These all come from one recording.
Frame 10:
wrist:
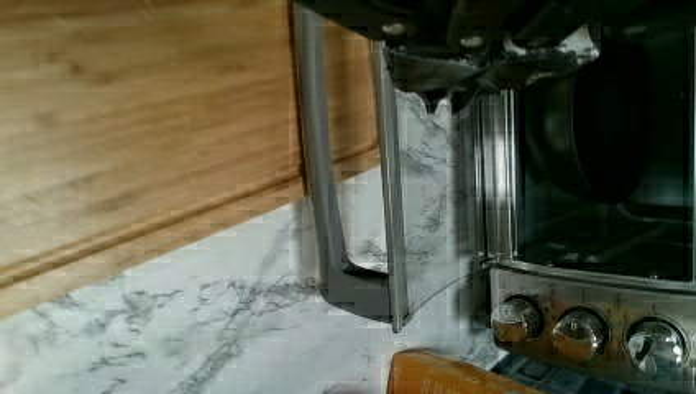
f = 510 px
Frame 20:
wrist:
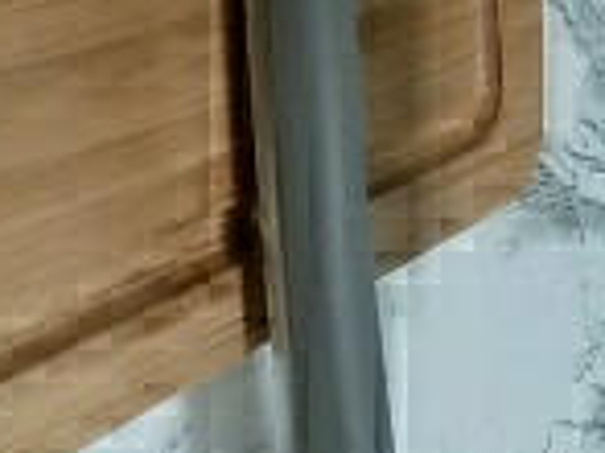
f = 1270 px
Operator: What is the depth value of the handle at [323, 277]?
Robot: 192 millimeters
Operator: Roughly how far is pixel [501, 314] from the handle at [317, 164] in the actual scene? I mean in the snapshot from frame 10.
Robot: 217 millimeters
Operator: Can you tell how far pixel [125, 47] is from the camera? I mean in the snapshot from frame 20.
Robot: 183 millimeters
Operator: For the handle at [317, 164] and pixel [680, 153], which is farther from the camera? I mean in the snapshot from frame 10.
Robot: pixel [680, 153]
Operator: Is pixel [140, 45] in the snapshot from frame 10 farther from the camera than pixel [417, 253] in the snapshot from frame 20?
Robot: yep
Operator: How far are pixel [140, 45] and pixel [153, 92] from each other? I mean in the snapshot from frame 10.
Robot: 26 millimeters
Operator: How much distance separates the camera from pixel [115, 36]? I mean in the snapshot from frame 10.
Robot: 272 millimeters
